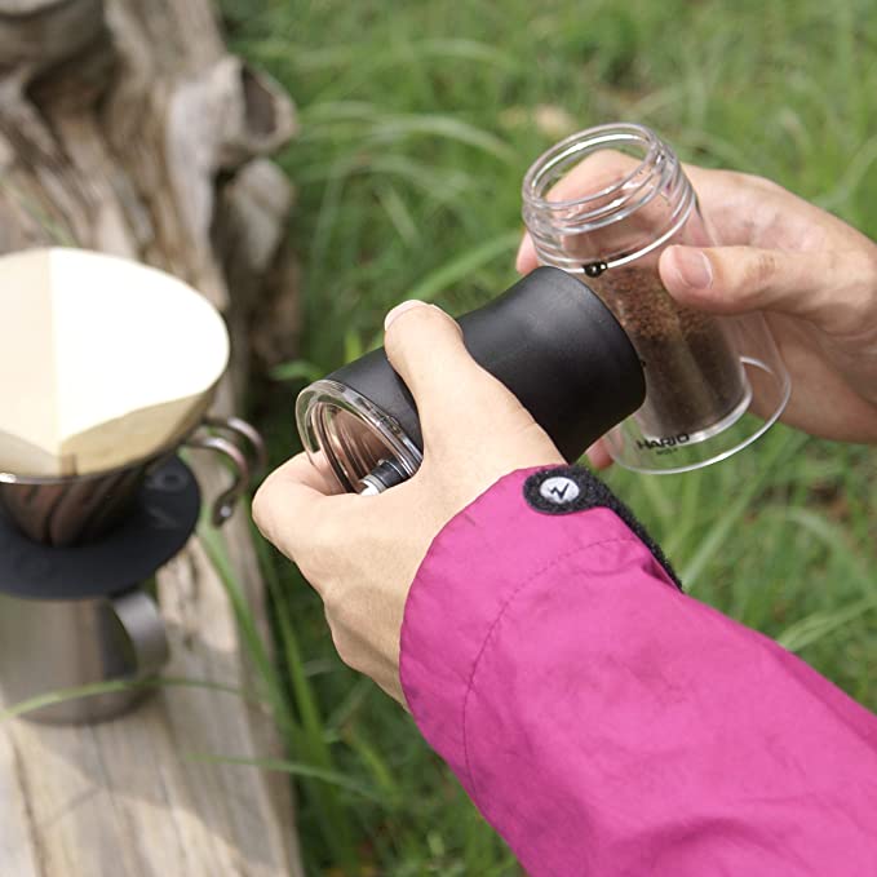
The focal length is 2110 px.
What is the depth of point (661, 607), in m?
0.522
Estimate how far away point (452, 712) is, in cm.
53.3
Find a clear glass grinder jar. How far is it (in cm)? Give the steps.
Position in the image: (674, 344)
Endpoints: (576, 134), (729, 455)
Span in pixels = sqrt((729 - 576)^2 + (455 - 134)^2) = 356 px
True span: about 11.0 cm
Distance from the camera = focal length * true span / span in pixels = 2110 * 11.0 / 356 = 65.2 cm
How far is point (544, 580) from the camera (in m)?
0.525
